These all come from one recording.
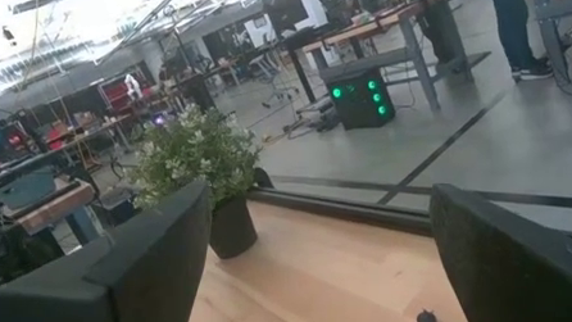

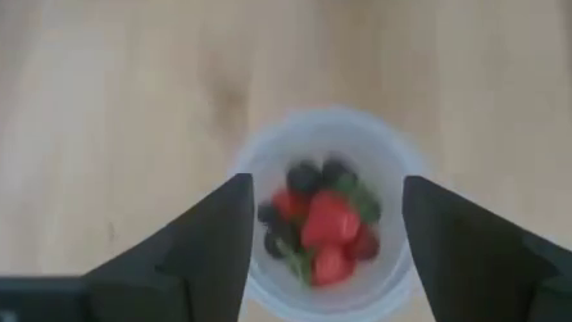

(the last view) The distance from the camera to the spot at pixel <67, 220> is 29 cm.
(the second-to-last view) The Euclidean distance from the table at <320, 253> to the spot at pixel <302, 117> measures 360 cm.
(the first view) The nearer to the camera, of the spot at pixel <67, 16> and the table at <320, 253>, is the table at <320, 253>.
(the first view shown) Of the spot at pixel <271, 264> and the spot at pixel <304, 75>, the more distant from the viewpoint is the spot at pixel <304, 75>.
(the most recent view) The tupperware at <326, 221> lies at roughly 25 cm from the camera.
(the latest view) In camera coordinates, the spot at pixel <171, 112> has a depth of 30 cm.
